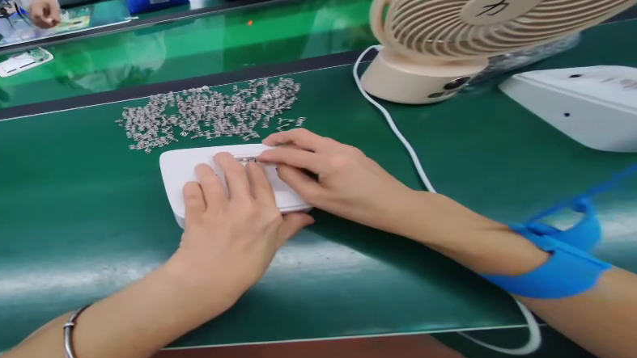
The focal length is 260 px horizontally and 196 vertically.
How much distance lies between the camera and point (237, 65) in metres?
0.739

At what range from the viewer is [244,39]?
2.230 feet

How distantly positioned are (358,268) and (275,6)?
69.8 centimetres

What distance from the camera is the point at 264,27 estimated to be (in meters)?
0.661

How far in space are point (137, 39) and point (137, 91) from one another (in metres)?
0.659

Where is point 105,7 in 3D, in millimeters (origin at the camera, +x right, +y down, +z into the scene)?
(-564, -714, 541)

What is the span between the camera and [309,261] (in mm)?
256

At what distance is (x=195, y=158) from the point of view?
0.725 feet

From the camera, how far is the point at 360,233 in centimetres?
28.3

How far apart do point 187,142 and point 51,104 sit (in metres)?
0.276

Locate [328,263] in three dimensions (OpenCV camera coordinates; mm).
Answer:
(3, 86, 260)

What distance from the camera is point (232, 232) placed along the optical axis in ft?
0.616

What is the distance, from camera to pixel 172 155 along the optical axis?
21.5 cm

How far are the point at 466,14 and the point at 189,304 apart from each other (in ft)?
1.181

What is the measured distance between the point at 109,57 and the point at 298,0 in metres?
0.596

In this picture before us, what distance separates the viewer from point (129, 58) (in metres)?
0.734

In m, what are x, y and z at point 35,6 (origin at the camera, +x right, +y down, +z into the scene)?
(-0.476, -0.442, 0.261)
